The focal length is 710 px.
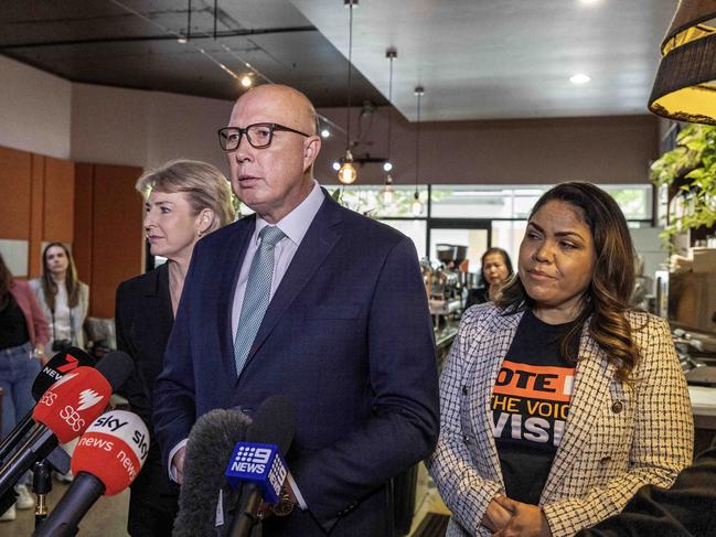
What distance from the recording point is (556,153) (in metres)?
11.1

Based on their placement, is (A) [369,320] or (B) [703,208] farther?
(B) [703,208]

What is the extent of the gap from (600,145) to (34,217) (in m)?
8.22

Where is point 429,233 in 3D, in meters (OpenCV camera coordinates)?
(1.23, -0.61, 12.22)

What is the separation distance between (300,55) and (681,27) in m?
8.13

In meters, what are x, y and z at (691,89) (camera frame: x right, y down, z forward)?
(0.71, -0.38, 1.52)

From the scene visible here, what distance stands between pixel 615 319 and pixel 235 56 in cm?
814

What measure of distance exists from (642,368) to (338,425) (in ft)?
2.66

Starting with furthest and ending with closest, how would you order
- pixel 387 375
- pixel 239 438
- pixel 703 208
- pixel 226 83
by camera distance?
pixel 226 83, pixel 703 208, pixel 387 375, pixel 239 438

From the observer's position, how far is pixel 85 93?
34.2ft

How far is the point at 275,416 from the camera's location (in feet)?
3.04

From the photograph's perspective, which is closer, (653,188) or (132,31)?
(132,31)

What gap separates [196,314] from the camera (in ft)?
5.33

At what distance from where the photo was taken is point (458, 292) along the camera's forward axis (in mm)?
8586

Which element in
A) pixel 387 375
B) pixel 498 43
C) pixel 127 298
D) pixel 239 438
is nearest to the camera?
pixel 239 438

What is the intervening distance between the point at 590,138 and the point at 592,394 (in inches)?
396

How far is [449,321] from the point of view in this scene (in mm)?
8133

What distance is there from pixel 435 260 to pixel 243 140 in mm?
10434

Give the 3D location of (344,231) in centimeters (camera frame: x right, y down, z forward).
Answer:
(-3, -8, 157)

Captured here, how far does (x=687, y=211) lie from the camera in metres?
5.25

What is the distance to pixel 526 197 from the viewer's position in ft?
38.4

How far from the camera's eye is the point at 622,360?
1.76m

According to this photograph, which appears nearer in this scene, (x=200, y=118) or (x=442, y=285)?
(x=442, y=285)
